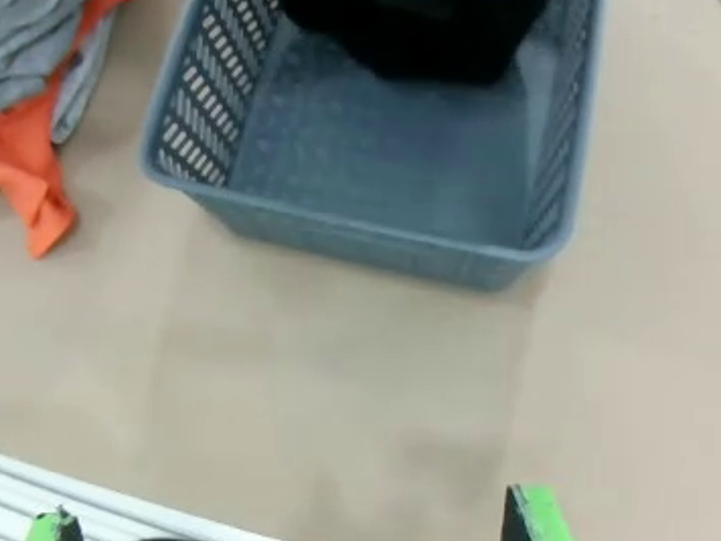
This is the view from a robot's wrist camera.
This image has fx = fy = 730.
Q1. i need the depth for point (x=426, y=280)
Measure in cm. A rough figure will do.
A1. It's about 47 cm away.

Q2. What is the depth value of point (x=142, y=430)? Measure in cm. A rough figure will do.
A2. It's roughly 46 cm from the lens.

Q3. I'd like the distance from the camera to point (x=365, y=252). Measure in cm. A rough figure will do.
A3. I'd estimate 43 cm.

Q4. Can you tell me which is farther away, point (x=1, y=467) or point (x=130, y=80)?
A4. Point (x=1, y=467) lies farther out.

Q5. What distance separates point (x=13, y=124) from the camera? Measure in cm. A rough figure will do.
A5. It's about 48 cm away.

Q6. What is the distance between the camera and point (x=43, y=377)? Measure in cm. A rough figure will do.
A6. It's about 48 cm away.

